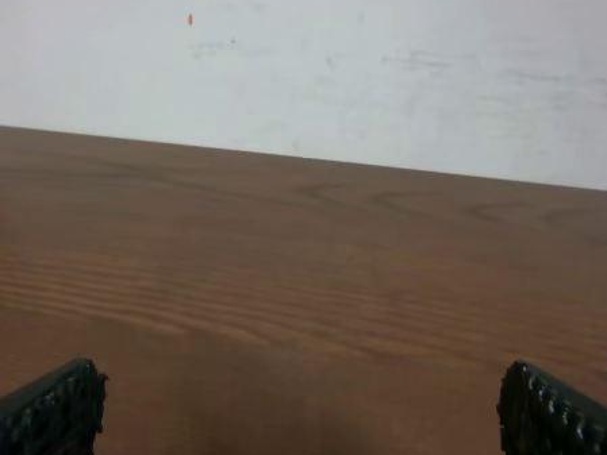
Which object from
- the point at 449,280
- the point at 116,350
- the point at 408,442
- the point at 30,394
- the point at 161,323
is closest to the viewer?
the point at 30,394

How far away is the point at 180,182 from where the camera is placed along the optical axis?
53.6 cm

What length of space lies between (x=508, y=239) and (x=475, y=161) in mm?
167

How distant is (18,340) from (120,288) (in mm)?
81

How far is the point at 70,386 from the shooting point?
0.273 ft

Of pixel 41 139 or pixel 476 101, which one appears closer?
pixel 476 101

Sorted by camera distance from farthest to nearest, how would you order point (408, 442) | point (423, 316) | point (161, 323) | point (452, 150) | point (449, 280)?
point (452, 150) → point (449, 280) → point (423, 316) → point (161, 323) → point (408, 442)

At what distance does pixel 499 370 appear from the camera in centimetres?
31.8

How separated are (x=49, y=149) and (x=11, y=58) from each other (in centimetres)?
13.9

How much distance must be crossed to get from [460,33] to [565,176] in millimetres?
252

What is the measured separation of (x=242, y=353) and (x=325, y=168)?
0.34m

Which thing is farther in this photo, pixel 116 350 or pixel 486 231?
pixel 486 231

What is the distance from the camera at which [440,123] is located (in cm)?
58.5

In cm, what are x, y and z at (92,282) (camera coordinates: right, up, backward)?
(-17.8, -4.7, -37.1)

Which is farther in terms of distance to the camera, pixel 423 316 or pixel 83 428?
pixel 423 316

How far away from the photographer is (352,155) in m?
0.62

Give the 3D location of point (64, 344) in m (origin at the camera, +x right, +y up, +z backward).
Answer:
(-0.171, -0.084, -0.312)

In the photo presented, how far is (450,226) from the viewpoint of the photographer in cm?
49.1

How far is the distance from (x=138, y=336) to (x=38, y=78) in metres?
0.48

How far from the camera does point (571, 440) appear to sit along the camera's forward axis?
7.0 cm

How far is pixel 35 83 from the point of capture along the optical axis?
0.61 m

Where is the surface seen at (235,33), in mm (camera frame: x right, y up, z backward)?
(-85, 246, -555)

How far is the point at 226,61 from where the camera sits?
1.879 ft
